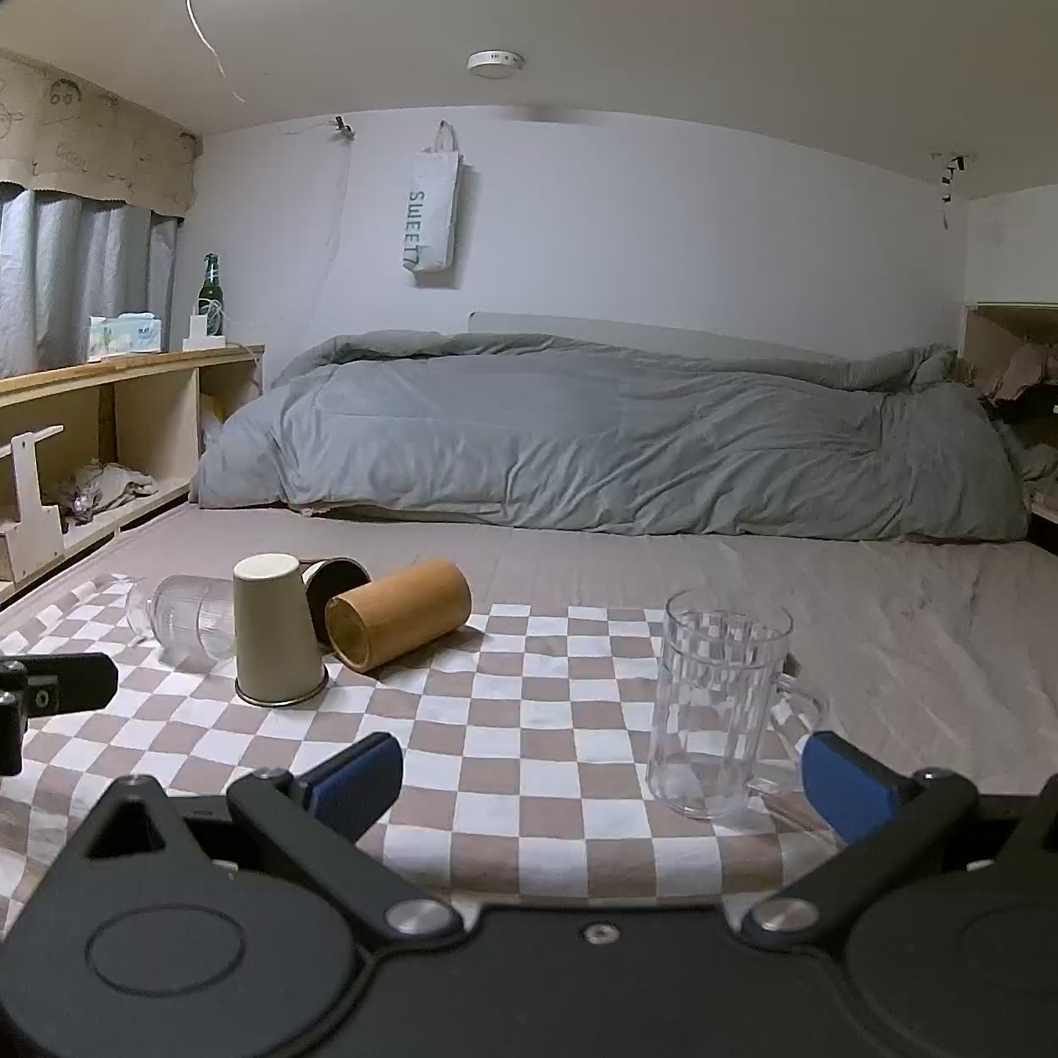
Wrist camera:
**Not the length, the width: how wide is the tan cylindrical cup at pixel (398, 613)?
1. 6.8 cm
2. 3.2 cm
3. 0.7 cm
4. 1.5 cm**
1

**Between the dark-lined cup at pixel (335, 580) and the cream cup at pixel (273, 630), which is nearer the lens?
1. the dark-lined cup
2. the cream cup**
2

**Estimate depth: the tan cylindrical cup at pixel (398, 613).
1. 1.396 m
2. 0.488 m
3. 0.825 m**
2

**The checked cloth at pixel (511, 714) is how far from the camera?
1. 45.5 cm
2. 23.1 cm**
1

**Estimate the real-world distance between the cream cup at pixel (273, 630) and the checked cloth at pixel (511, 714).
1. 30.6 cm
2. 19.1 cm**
2

